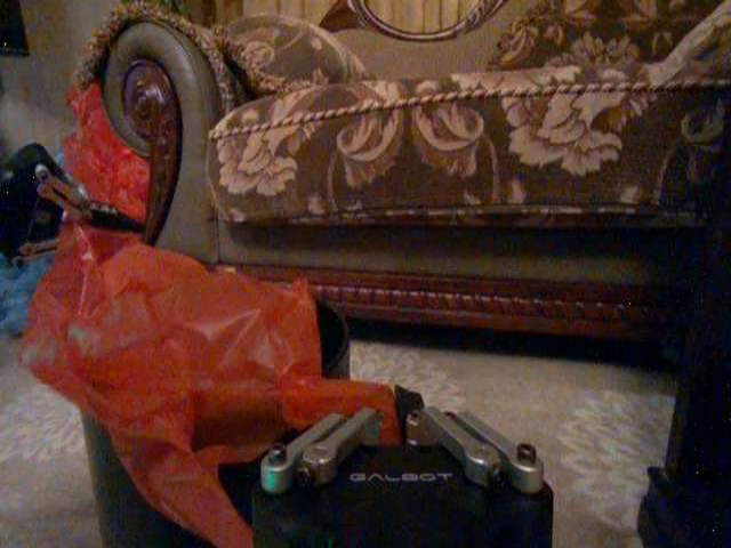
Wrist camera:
Determine whether the surface at x=231, y=63 or the surface at x=636, y=240 is closer to the camera.
the surface at x=636, y=240

Tell me the distance between the camera and the surface at x=315, y=83.
0.913m

The surface at x=528, y=413 is how far from the camera?
0.701m

Estimate the distance from the camera to the surface at x=14, y=328.
1.032m

Measure the straight-line distance from the surface at x=14, y=328 to the surface at x=335, y=282.
0.927m

